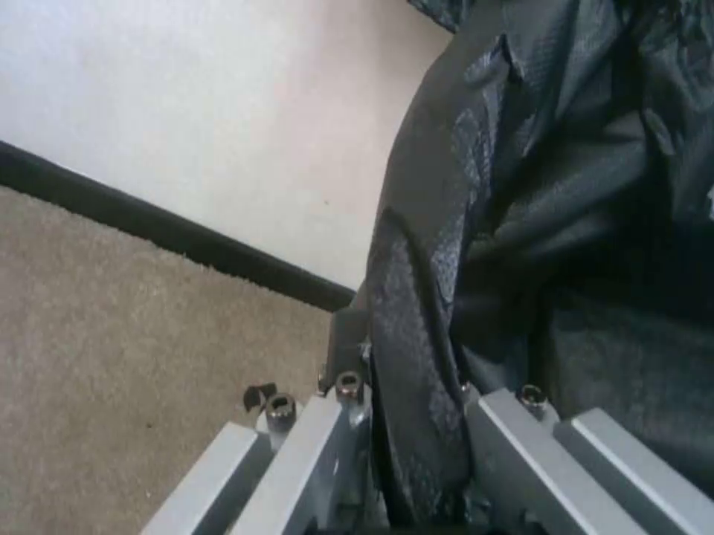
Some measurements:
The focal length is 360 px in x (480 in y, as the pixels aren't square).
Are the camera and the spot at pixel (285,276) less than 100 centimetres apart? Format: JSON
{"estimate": true}
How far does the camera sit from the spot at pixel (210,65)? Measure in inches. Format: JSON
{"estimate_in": 15.5}
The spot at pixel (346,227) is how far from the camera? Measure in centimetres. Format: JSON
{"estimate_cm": 54.3}
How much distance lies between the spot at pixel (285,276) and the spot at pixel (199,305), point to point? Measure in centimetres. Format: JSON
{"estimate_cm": 13.5}
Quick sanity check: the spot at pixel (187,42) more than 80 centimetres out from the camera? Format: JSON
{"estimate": false}
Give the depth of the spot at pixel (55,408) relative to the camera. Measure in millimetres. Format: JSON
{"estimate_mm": 395}
